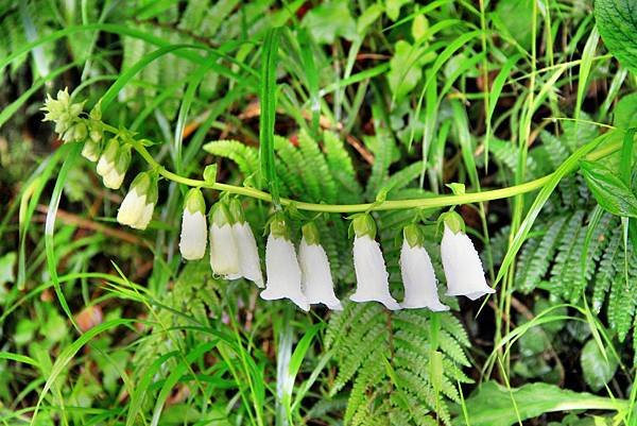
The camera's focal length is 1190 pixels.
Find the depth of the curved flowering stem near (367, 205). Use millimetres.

593 mm

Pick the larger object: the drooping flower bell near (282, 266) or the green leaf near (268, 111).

the green leaf

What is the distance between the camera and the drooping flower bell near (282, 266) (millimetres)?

601 mm

